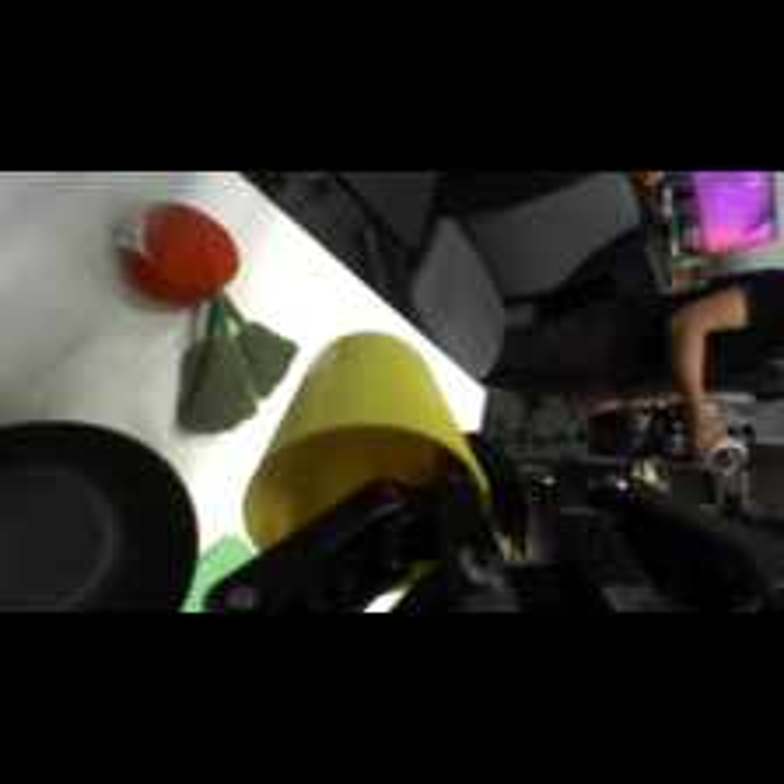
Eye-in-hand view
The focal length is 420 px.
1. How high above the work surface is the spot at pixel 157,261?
Approx. 6.5 centimetres
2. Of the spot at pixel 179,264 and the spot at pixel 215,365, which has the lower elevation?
The spot at pixel 215,365
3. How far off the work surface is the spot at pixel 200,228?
Approx. 6.4 centimetres
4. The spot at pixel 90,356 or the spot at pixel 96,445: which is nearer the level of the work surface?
The spot at pixel 90,356
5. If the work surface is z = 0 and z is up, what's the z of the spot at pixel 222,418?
Approx. 2.9 centimetres
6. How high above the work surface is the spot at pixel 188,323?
Approx. 0.0 centimetres
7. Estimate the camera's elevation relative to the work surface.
Approx. 37.1 centimetres
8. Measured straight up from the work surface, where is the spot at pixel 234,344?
Approx. 4.2 centimetres
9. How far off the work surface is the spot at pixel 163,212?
Approx. 6.0 centimetres
